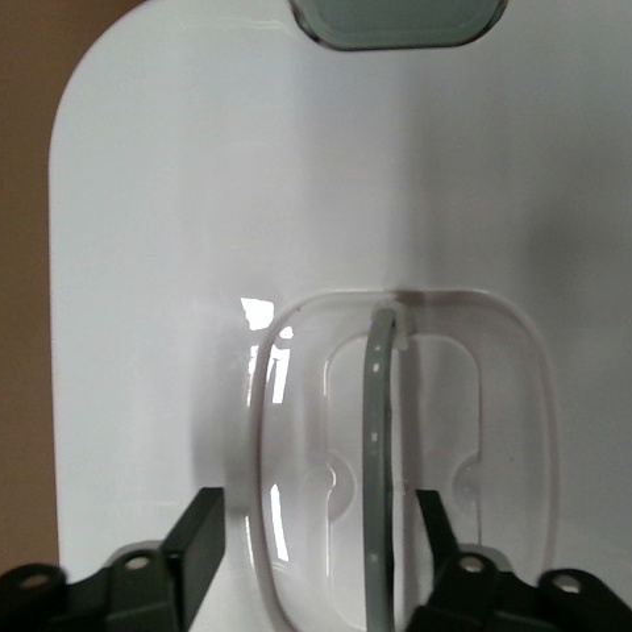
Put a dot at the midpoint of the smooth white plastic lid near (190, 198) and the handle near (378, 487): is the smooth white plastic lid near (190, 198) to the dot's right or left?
left
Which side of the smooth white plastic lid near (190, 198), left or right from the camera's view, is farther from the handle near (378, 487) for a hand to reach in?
left
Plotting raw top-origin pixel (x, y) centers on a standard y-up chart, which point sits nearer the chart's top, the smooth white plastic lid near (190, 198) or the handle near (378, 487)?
the handle
